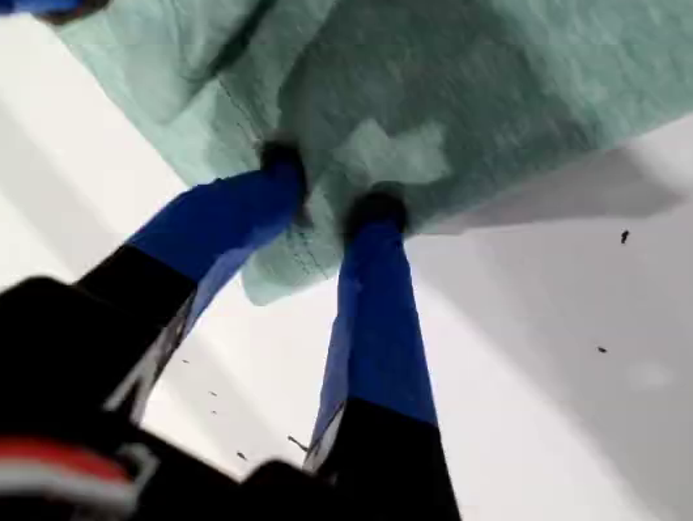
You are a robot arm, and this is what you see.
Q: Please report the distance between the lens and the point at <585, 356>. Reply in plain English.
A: 15.3 centimetres or so.
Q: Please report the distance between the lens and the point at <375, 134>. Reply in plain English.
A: 13.9 centimetres or so.
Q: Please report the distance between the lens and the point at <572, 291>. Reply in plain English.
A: 14.5 centimetres or so.
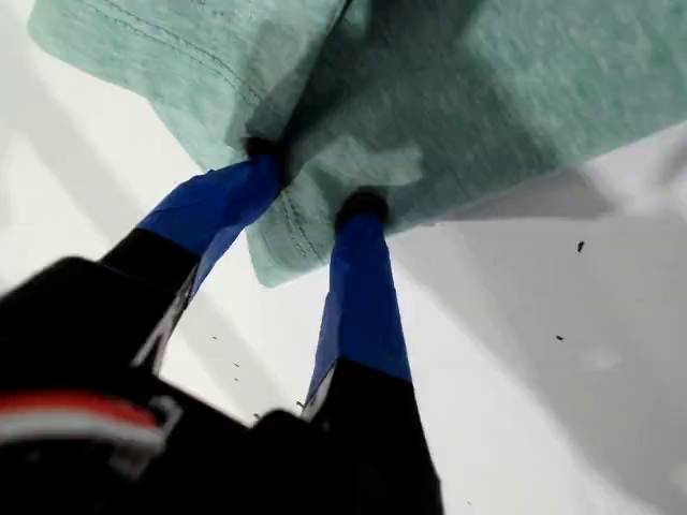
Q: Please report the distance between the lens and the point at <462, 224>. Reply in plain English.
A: 14.8 centimetres or so.
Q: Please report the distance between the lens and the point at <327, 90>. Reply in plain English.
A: 13.7 centimetres or so.
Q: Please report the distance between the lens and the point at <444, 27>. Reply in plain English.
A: 11.8 centimetres or so.
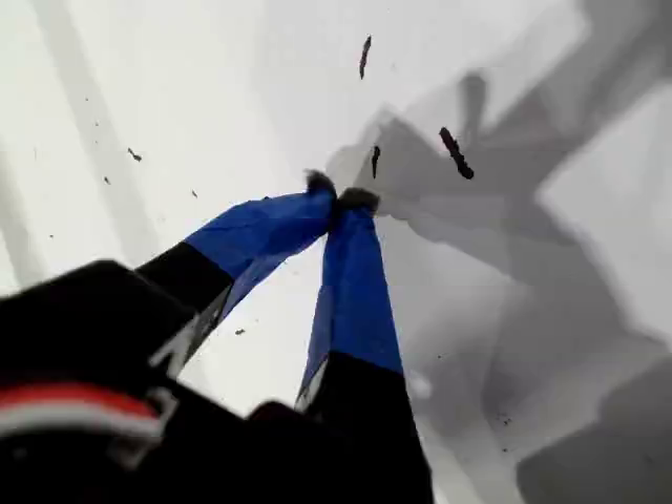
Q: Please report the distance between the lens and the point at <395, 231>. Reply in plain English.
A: 15.1 centimetres or so.
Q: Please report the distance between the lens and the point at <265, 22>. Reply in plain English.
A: 16.1 centimetres or so.
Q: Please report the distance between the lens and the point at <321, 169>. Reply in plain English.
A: 16.3 centimetres or so.
